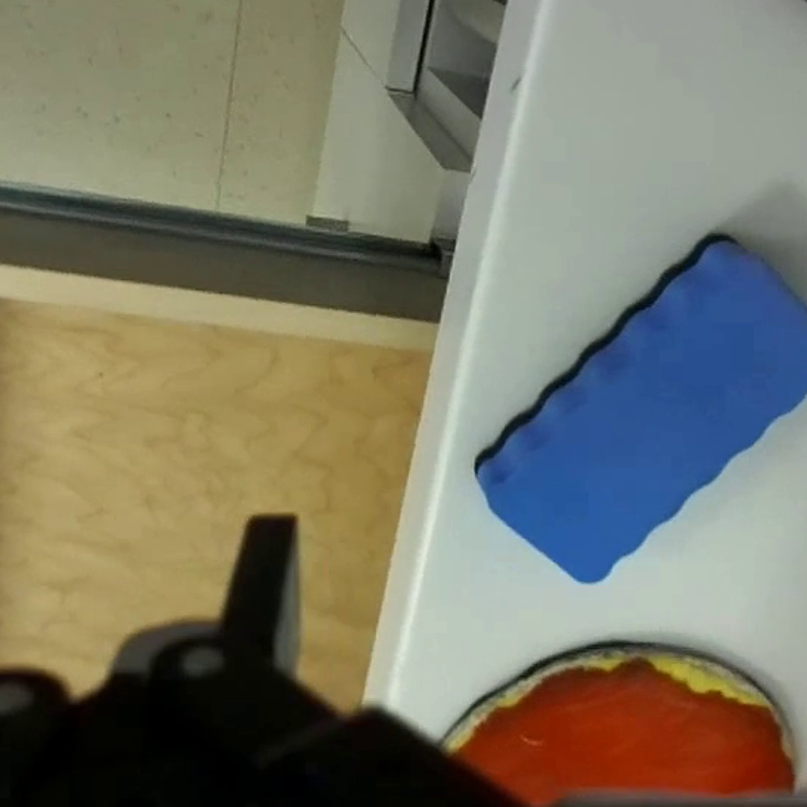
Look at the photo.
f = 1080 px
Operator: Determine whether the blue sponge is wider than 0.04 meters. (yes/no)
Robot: yes
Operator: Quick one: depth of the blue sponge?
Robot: Estimated at 0.306 meters.
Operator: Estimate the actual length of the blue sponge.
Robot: I'd say 0.102 meters.
